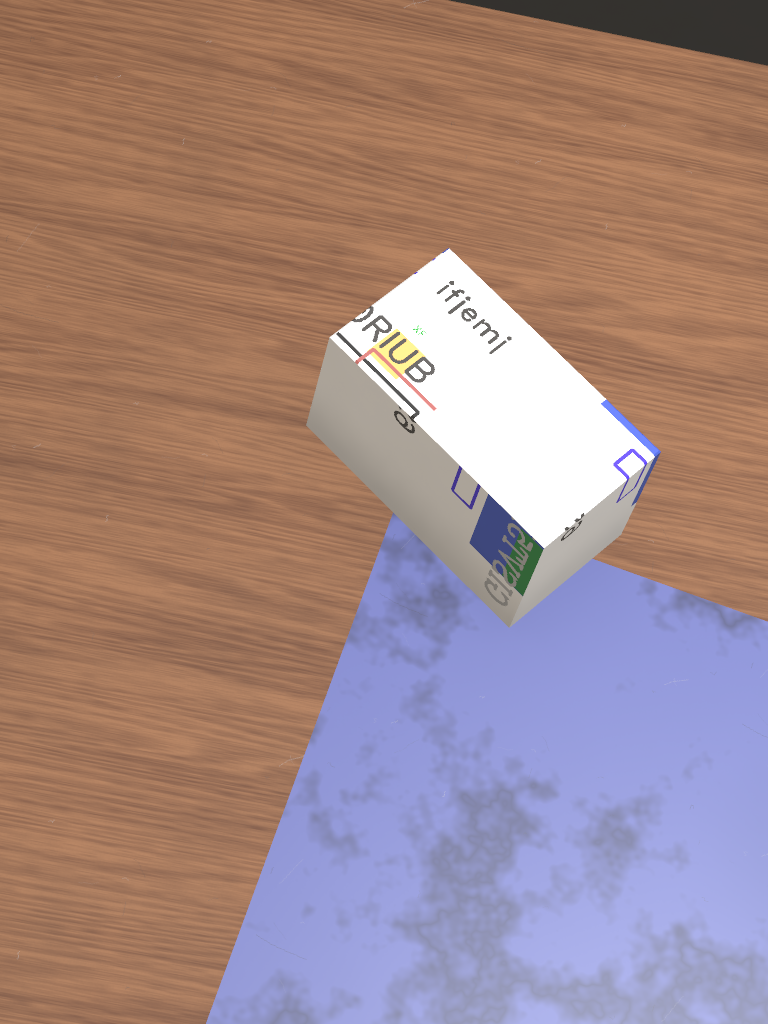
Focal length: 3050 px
d(the box @ (479, 436), the surface at (479, 511)): 3 cm.
the surface at (479, 511) observed depth: 120 cm.
the box @ (479, 436) camera distance: 120 cm.
the surface at (363, 366) depth estimate: 120 cm.
depth reading for the surface at (191, 7): 137 cm.
